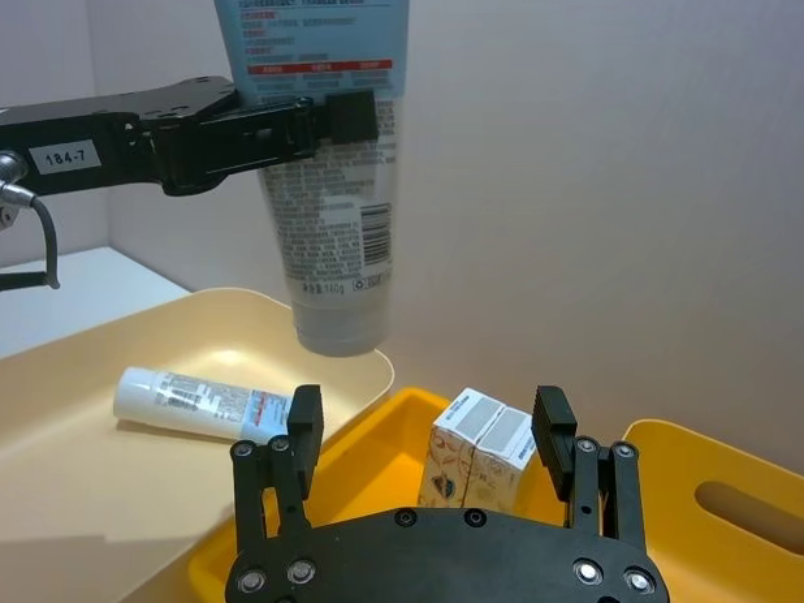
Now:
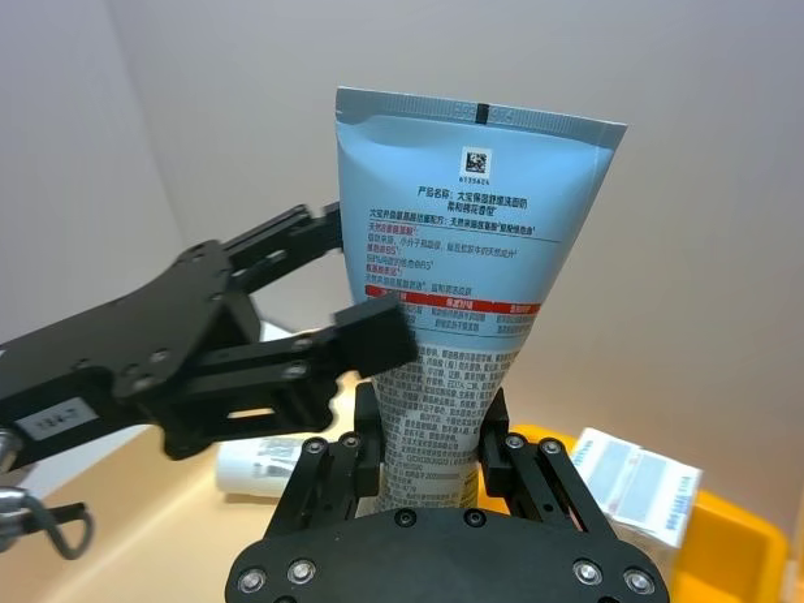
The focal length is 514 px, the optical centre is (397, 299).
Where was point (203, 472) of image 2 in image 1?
[100, 397]
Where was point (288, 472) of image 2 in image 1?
[191, 404]
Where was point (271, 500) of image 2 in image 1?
[167, 432]
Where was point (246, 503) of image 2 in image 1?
[139, 432]
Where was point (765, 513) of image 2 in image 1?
hidden
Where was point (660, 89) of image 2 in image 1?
[560, 122]
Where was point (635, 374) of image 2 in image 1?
[511, 355]
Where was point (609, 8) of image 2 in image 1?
[533, 54]
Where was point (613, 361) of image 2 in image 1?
[495, 343]
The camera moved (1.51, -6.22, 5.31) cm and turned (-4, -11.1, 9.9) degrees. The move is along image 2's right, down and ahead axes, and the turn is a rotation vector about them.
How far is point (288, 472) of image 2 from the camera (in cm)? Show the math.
In image 1: (191, 404)
Lens distortion: small
Corrected for the turn = (191, 404) rotated by (4, 11.1, -9.9) degrees = (317, 386)
Parallax in y = 386 - 472 = -86 px
Pixels from centre = 386 - 299 = 87 px
Depth = (focal length * move down - pixels from centre * move ahead) / parallax = (514 * (-6.22) - 87 * 5.31) / (-86) = (-3197.08 - 461.97) / (-86) = -3659.05 / (-86) = 42.5 cm
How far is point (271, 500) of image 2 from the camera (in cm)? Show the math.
In image 1: (167, 432)
Lens distortion: small
Corrected for the turn = (167, 432) rotated by (4, 11.1, -9.9) degrees = (301, 414)
Parallax in y = 414 - 500 = -86 px
Pixels from centre = 414 - 299 = 115 px
Depth = (focal length * move down - pixels from centre * move ahead) / parallax = (514 * (-6.22) - 115 * 5.31) / (-86) = (-3197.08 - 610.65) / (-86) = -3807.73 / (-86) = 44.3 cm
